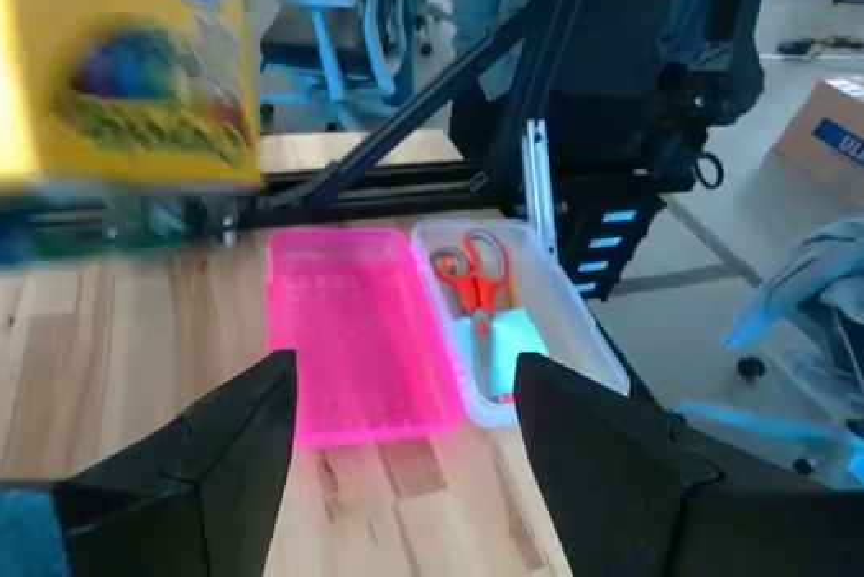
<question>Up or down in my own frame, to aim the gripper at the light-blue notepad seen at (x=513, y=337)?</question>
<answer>You'd move down.</answer>
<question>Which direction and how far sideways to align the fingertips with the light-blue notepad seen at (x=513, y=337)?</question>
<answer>Around 110 millimetres to the right.</answer>
